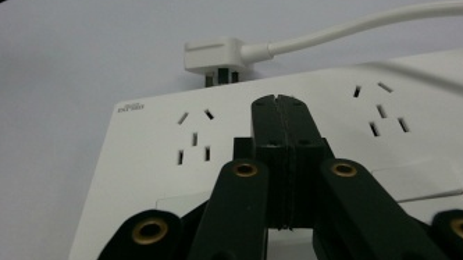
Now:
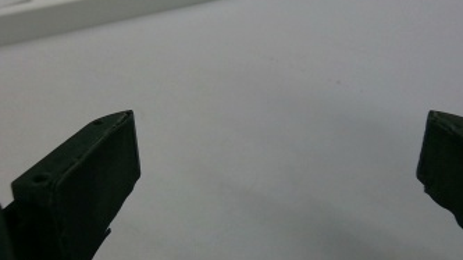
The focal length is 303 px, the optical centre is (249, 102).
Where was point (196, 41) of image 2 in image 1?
out of view
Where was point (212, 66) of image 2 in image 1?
out of view
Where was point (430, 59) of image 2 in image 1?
out of view
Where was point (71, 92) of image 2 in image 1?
out of view
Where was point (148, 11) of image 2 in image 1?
hidden
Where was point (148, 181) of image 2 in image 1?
out of view
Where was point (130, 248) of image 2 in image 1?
out of view
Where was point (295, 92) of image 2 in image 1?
out of view
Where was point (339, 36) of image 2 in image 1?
out of view
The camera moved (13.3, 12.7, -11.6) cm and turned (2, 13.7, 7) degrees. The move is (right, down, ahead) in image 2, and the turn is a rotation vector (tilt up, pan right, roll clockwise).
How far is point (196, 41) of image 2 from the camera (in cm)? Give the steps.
In image 1: out of view, so can't triangulate
Depth: about 22.1 cm
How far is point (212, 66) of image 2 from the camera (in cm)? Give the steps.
In image 1: out of view, so can't triangulate
Depth: about 20.2 cm
